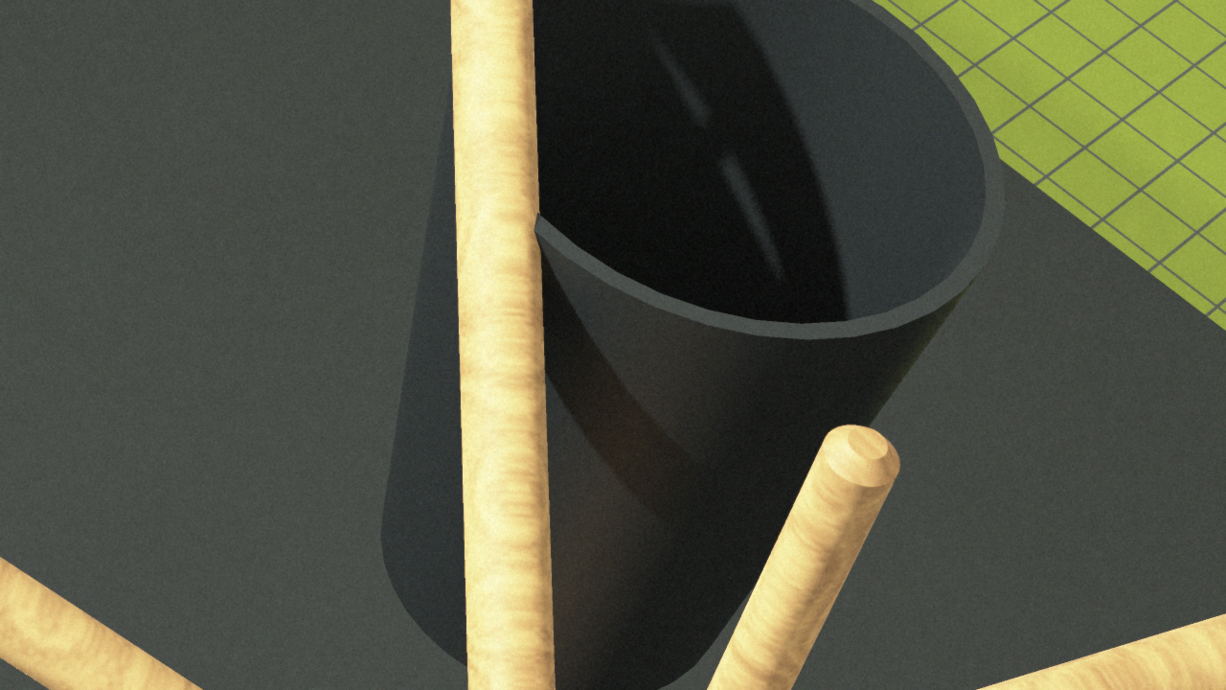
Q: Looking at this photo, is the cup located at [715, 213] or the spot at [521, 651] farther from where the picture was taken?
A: The cup located at [715, 213]
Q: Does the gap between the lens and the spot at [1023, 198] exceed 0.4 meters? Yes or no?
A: Yes
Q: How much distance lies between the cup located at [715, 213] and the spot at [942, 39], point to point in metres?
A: 1.790 meters
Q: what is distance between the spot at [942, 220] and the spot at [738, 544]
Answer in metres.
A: 0.058 meters
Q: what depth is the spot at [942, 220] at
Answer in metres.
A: 0.552 meters
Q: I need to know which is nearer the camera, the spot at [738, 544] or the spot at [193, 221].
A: The spot at [738, 544]
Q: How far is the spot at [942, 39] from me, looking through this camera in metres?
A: 2.359 meters
